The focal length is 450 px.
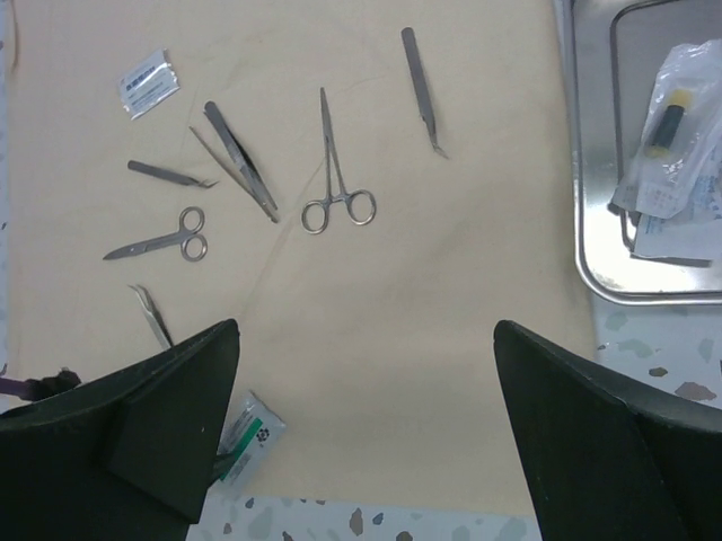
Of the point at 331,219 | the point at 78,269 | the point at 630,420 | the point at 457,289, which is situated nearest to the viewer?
the point at 630,420

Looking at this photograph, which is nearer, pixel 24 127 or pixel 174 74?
pixel 174 74

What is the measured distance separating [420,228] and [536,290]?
97 millimetres

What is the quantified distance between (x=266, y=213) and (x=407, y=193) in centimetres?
12.9

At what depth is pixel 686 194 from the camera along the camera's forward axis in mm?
283

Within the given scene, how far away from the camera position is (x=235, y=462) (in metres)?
0.385

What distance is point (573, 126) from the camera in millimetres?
309

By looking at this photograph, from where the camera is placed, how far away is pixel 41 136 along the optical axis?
51.6 centimetres

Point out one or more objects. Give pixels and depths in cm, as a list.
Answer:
- scissors [158, 239]: 43.8 cm
- ringed forceps [335, 180]: 37.2 cm
- small packet [150, 82]: 44.9 cm
- steel tray [588, 227]: 30.3 cm

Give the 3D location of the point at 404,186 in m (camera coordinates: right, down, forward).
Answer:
(0.027, -0.072, 0.351)

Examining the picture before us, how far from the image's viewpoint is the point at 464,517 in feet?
1.045

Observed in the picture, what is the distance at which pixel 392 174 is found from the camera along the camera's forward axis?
0.355 metres

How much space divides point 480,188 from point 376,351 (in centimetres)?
14.7

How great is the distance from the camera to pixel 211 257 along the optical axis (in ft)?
1.356

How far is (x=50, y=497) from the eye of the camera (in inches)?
2.43

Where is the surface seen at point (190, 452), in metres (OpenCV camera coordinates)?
(-0.044, 0.043, 0.108)

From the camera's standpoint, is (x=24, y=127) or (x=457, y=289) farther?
(x=24, y=127)

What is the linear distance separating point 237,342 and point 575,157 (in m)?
0.268
